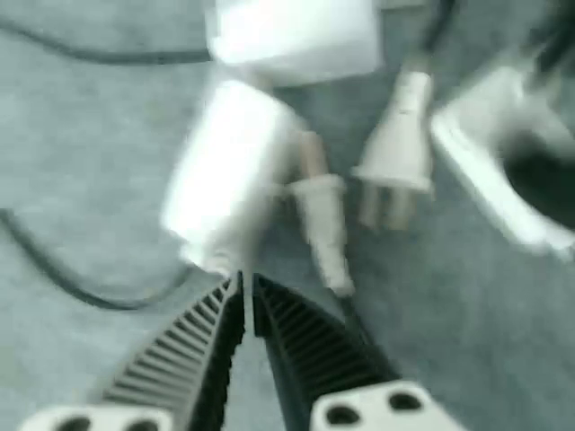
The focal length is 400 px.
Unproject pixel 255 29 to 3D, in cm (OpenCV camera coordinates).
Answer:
(-1.0, -5.9, 12.9)

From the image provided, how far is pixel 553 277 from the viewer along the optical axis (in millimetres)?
136

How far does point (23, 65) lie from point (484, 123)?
0.193 m

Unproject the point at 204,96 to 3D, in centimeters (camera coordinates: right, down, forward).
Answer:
(-3.3, -4.8, 16.4)

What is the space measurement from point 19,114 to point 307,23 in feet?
0.454

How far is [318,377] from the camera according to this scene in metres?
0.080

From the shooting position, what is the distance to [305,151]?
13.6 centimetres

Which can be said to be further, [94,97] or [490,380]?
[94,97]

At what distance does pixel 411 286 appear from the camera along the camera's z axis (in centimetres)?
14.4

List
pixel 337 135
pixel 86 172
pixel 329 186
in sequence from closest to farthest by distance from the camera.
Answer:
pixel 329 186 → pixel 337 135 → pixel 86 172

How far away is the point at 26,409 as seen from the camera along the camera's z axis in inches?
6.78

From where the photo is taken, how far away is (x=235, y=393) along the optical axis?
0.506ft

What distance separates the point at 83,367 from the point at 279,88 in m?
0.139

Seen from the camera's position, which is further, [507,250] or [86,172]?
[86,172]

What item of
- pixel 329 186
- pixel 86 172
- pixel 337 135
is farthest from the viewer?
pixel 86 172

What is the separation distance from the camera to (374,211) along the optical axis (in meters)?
0.148

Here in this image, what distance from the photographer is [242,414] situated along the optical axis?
0.503 feet

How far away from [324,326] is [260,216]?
6.0 centimetres

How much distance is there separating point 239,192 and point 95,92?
99mm

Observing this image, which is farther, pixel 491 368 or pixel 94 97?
pixel 94 97

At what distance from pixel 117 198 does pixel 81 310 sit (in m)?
0.049

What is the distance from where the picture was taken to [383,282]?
0.146 meters

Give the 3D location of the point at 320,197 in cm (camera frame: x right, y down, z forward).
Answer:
(1.1, -0.6, 13.3)
